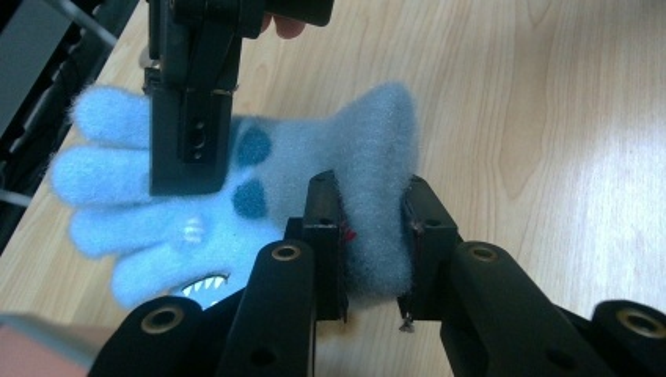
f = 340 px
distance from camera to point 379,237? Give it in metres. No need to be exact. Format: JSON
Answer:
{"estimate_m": 0.08}
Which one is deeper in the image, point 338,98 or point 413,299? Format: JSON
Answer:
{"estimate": "point 338,98"}
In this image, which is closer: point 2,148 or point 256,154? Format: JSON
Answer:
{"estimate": "point 256,154"}
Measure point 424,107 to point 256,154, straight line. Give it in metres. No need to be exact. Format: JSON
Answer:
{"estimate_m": 0.17}
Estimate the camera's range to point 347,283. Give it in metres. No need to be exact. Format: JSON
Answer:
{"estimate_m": 0.08}
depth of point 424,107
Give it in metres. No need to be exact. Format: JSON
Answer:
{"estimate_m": 0.24}
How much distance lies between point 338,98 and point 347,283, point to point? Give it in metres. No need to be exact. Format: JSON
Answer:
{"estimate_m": 0.22}
